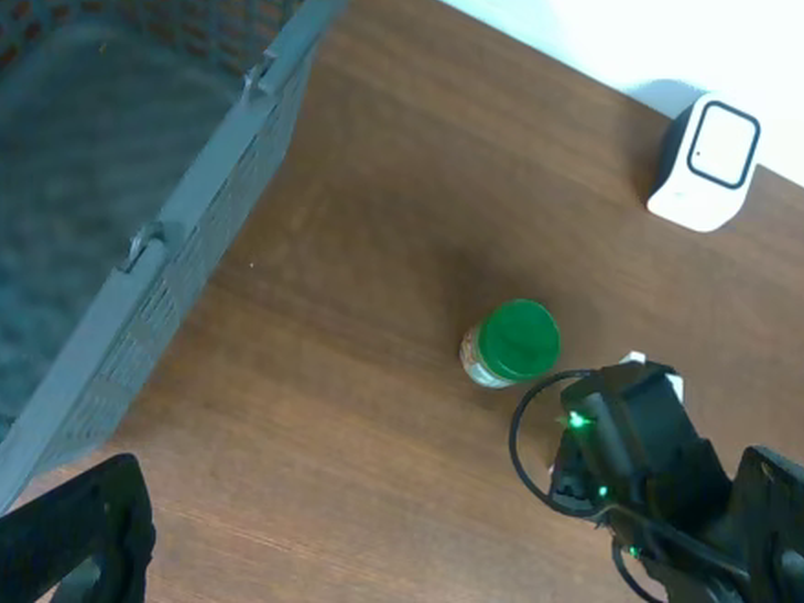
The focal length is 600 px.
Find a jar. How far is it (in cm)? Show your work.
Pixel: (510, 347)
Edge pixels: (466, 367), (556, 322)
Size in the image = sqrt((556 - 466)**2 + (367 - 322)**2) = 101 px
Actual size ~ 9.2 cm
Distance from the camera = focal length * actual size / size in the image = 600 * 9.2 / 101 = 54.7 cm
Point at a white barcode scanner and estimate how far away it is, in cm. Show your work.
Pixel: (713, 132)
Edge pixels: (689, 229), (723, 97)
Size in the image = sqrt((723 - 689)**2 + (229 - 97)**2) = 136 px
Actual size ~ 14.6 cm
Distance from the camera = focal length * actual size / size in the image = 600 * 14.6 / 136 = 64.4 cm
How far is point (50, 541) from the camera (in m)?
0.07
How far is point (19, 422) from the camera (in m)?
0.22
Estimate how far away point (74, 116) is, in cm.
53.2
